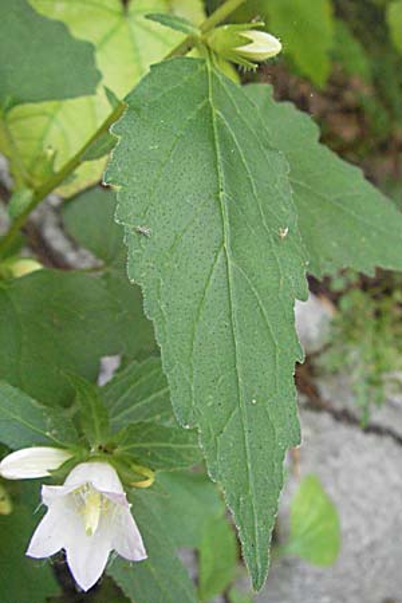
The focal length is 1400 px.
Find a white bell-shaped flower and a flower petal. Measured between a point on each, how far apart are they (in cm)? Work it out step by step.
White bell-shaped flower: at (87, 523), depth ≈ 30.6 cm
Flower petal: at (87, 556), depth ≈ 30.8 cm
Gap in the image plane ≈ 0.8 cm
Depth gap = 30.8 − 30.6 = 0.2 cm
Total distance = √(gap in the image plane² + depth gap²) = √(0.8² + 0.2²) = 0.8 cm
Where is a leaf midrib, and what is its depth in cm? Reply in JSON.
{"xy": [231, 298], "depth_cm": 29.4}
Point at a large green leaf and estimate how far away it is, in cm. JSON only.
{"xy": [215, 276], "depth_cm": 29.5}
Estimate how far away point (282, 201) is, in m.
0.31
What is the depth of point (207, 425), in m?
0.28
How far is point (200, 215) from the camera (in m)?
0.30
